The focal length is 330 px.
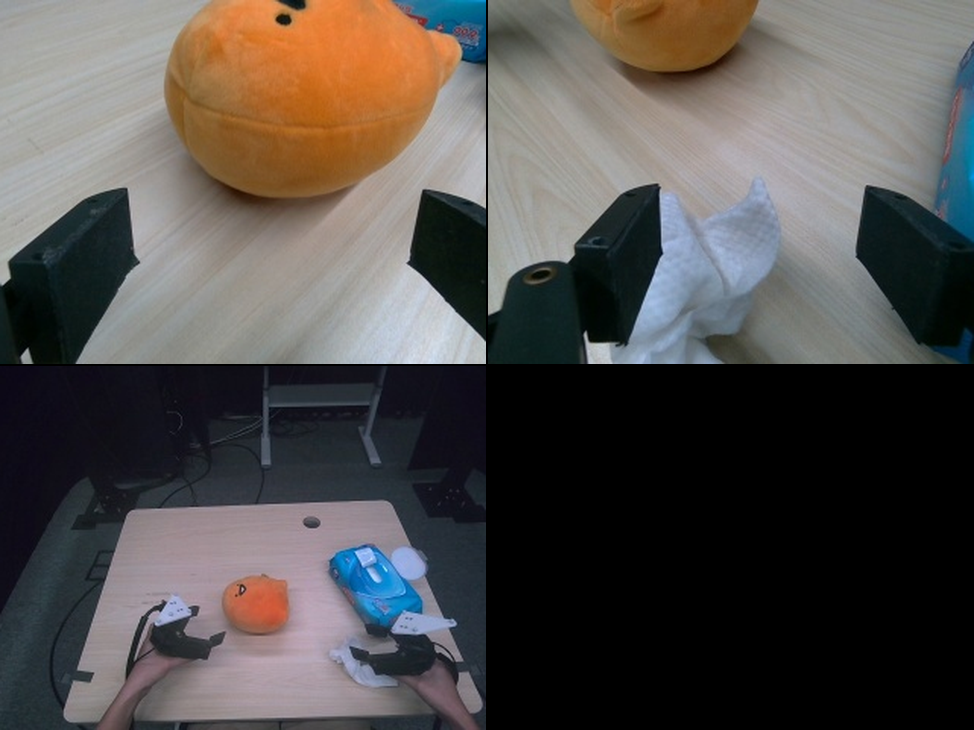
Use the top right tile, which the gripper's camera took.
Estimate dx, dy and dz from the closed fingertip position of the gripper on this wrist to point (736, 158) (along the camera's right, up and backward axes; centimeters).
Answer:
(-0.5, 2.1, -8.6)

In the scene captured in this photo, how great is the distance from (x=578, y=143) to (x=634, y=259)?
16.8 centimetres

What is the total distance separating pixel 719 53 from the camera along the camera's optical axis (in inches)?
9.42

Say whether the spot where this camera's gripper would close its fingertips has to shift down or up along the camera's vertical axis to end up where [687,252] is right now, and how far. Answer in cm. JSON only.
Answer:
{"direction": "down", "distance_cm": 1.9}

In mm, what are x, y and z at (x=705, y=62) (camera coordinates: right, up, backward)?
(-18, 87, -241)

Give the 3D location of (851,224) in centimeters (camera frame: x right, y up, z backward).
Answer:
(6.0, -2.2, -16.4)

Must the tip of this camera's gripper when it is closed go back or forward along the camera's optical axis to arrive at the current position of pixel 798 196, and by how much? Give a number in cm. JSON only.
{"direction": "forward", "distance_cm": 6.5}

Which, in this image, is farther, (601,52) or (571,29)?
(571,29)

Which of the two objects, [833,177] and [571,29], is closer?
[833,177]

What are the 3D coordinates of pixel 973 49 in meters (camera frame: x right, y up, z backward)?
(0.141, 0.078, -0.192)

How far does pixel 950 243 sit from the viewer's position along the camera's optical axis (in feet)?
0.225

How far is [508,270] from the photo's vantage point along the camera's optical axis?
0.535 ft

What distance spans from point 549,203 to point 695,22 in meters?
0.140

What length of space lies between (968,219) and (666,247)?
0.337 ft

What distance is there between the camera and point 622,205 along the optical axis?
0.084 meters

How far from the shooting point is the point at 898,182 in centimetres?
17.8

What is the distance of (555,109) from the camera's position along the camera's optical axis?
0.802ft

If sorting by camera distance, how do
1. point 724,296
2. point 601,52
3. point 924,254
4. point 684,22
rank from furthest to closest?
1. point 601,52
2. point 684,22
3. point 724,296
4. point 924,254

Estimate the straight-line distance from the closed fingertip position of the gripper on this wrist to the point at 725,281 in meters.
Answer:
0.032

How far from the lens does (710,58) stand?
237 mm

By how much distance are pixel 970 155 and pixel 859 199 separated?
59mm

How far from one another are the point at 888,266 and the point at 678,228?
0.238 feet

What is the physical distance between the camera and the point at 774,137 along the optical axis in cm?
20.7

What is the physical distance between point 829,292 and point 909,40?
0.225 metres

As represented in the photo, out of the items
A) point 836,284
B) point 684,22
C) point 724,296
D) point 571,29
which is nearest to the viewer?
point 724,296

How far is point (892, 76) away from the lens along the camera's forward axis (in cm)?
23.6

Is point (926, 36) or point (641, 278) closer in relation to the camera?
point (641, 278)
